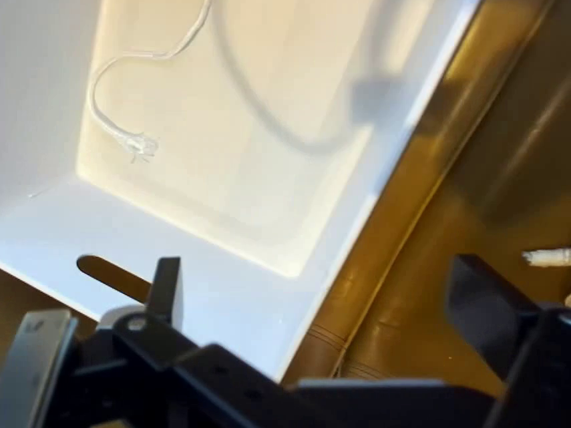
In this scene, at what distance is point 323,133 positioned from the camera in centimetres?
43.2

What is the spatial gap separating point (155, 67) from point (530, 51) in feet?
1.00

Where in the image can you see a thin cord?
(149,54)

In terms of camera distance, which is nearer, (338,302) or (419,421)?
(419,421)

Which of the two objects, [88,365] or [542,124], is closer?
[88,365]

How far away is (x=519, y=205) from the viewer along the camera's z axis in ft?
1.43

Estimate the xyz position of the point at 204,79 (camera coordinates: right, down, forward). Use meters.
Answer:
(-0.073, -0.121, 0.437)

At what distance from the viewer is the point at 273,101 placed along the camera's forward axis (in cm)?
43.2

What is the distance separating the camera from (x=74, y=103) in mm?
457

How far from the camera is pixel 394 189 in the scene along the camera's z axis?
44.6cm

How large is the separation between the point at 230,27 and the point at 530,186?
0.28 meters

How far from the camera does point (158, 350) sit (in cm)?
10.1

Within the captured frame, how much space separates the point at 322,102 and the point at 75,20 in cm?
22.6

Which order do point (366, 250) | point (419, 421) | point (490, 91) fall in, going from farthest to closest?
point (366, 250) → point (490, 91) → point (419, 421)

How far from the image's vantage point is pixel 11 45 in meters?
0.36

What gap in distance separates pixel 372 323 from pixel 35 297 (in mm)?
324

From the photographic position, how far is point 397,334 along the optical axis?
0.49m

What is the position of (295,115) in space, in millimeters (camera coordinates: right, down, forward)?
(8, -86, 432)
